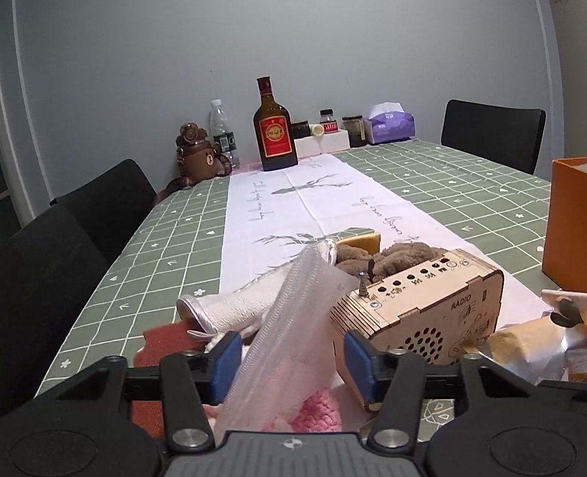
Operator: camera to the surface at (240, 375) distance pls
Report lengths in centimetres. Answer in JSON.
Robot: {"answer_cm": 11.9}
Operator: Locate the brown bottle and estimate the distance from the camera (centimetres). Answer in JSON.
Robot: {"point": [274, 133], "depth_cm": 87.5}
Operator: Give me the range from the camera to the white cloth at pixel (240, 303). Report lengths in centimetres. Answer in JSON.
Robot: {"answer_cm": 25.8}
